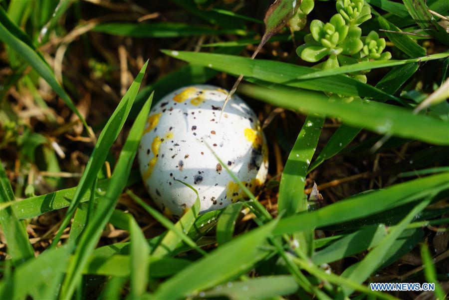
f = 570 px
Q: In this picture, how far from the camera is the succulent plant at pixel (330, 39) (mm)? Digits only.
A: 114
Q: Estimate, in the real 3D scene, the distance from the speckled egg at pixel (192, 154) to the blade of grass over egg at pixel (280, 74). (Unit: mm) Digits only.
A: 25
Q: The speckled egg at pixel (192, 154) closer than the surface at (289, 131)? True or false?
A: true
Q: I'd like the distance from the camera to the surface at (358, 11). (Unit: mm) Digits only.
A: 114
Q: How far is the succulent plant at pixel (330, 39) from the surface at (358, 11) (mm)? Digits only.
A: 8
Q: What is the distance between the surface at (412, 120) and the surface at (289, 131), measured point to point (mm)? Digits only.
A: 49
